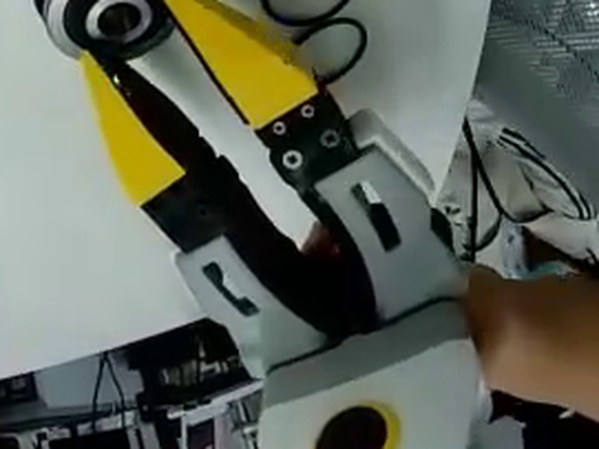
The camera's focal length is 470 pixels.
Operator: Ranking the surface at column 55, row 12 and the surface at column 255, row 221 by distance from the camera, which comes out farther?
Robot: The surface at column 255, row 221.
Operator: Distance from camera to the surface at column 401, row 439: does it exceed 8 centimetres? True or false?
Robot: True.
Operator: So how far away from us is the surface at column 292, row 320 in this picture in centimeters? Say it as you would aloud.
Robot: Sixteen centimetres.
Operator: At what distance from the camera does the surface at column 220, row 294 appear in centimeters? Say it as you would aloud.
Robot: Fifteen centimetres.
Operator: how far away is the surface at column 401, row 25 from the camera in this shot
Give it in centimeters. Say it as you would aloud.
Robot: Twenty-one centimetres.
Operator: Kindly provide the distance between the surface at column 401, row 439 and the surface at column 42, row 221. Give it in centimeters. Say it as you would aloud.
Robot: Twenty-one centimetres.
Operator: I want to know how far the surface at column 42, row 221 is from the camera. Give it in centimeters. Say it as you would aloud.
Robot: Twenty-three centimetres.
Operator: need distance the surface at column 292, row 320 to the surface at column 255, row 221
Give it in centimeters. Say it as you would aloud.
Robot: Four centimetres.
